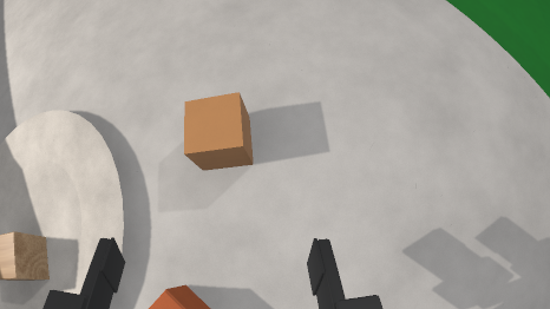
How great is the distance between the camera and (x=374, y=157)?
220 millimetres

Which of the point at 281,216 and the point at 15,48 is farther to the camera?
the point at 15,48

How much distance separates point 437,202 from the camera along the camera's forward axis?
0.669 feet

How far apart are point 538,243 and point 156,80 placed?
0.387m

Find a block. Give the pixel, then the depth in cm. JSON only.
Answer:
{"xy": [19, 257], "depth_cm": 17.5}

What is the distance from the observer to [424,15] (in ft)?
0.859

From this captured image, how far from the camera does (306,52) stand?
25.7 centimetres

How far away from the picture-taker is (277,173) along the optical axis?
0.223m

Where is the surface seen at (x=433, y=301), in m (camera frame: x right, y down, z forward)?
(0.121, 0.106, 0.180)

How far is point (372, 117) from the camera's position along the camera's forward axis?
231 millimetres

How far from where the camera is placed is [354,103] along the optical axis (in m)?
0.237

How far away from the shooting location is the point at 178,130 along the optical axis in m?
0.244

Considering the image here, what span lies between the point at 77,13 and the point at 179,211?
1.136ft

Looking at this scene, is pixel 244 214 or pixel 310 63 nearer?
pixel 244 214

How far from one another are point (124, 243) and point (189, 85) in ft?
0.499

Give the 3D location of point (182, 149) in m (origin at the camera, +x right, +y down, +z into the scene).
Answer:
(-0.077, -0.005, 0.238)

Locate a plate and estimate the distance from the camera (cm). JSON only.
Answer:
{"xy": [51, 202], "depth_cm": 22.9}

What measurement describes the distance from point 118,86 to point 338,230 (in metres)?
0.248
